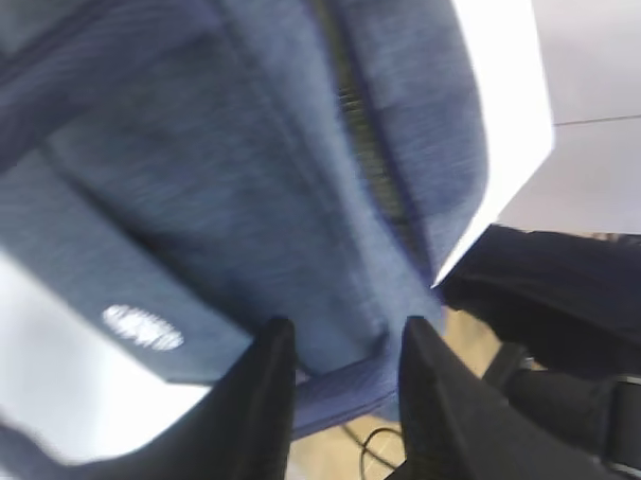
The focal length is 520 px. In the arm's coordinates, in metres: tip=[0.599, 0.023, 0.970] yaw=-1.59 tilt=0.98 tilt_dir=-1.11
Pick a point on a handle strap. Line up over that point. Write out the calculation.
Handle strap: pixel (339, 388)
Spot straight below the gripper: (5, 299)
Error right in the image ≈ 0.008 m
Error up in the image ≈ -0.007 m
Image right, in the arm's axes = (cos(yaw), sin(yaw)) = (cos(-1.59), sin(-1.59)) = (-0.019, -1.000)
Image up, in the arm's axes = (-sin(yaw), cos(yaw)) = (1.000, -0.019)
Move = error right × image right + error up × image up = 0.008 × (-0.019, -1.000) + (-0.007) × (1.000, -0.019) = (-0.007, -0.008) m
Goal = tip + move = (0.599, 0.023) + (-0.007, -0.008) = (0.592, 0.015) m
Distance to move = √((-0.007)² + (-0.008)²) = 0.011 m
Lined up before the move (within 0.02 m)? 0.011 < 0.02, so yes
